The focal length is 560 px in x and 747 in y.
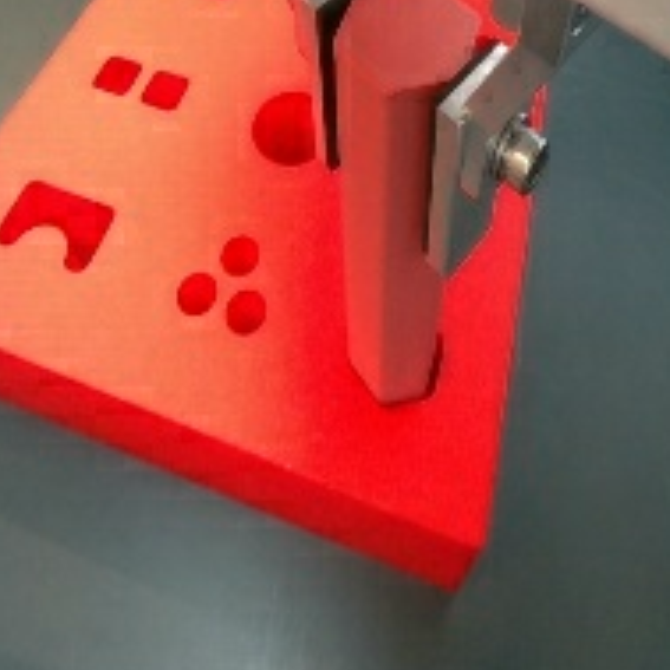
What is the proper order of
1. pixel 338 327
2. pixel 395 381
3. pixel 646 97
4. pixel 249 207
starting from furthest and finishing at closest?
pixel 646 97
pixel 249 207
pixel 338 327
pixel 395 381

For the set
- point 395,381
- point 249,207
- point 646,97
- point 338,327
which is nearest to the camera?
point 395,381

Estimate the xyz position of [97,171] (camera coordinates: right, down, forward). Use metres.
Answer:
(-0.101, -0.053, 0.240)

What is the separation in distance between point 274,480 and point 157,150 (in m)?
0.122

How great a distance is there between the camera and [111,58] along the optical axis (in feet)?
0.880

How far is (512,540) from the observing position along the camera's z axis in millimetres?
230

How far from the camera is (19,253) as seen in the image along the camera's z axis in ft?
0.733

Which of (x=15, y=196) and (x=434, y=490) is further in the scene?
(x=15, y=196)

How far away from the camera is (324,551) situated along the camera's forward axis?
22.8cm

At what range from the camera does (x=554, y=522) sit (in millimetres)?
232

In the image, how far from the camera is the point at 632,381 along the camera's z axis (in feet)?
0.848

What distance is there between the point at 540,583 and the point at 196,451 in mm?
143

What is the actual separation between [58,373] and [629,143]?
316 mm

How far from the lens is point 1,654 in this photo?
0.214 meters

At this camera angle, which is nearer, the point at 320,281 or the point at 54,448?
the point at 320,281

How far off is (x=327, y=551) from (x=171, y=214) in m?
0.122

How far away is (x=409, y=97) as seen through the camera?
110 mm

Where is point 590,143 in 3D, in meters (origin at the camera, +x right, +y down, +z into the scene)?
(0.153, -0.086, 0.319)

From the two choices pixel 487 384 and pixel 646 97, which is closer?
pixel 487 384

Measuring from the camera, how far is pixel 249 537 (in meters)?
0.230

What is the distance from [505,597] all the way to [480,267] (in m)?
0.100

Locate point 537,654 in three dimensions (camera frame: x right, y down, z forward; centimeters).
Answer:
(7.8, 9.3, 21.3)

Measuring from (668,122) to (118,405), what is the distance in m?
0.333
